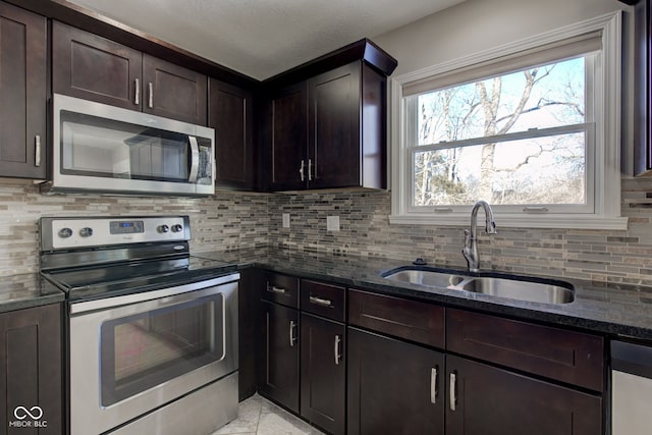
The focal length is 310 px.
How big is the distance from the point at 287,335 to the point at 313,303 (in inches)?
12.8

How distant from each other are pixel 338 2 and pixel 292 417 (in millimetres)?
2514

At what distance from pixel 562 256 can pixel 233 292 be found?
1785 mm

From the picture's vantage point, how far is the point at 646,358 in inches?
35.9

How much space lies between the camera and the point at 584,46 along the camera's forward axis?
1524 mm

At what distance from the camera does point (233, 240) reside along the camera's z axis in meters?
2.63

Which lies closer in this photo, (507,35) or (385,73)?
(507,35)

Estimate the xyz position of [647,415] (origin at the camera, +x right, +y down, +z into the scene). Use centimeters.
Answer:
(94, 58, 91)

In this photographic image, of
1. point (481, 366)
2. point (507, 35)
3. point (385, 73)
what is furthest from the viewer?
point (385, 73)

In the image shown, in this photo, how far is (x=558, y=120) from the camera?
1.63 metres

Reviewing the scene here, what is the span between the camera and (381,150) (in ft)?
6.87

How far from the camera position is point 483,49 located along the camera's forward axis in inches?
70.8

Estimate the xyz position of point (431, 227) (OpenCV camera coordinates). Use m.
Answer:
(0.67, 0.06, 1.99)

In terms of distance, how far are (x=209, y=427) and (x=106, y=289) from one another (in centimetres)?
101

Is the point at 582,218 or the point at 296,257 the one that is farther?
the point at 296,257

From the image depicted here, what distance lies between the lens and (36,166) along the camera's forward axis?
1.42 meters

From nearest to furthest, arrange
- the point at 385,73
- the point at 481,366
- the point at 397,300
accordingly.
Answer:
the point at 481,366
the point at 397,300
the point at 385,73

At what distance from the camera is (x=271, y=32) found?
2119mm

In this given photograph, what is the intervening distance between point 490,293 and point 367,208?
37.7 inches

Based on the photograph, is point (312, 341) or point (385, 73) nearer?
point (312, 341)

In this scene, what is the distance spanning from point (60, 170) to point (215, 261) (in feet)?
2.94

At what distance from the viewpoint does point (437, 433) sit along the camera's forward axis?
132 cm

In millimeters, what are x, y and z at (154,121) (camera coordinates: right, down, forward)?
(-948, -529, 1732)
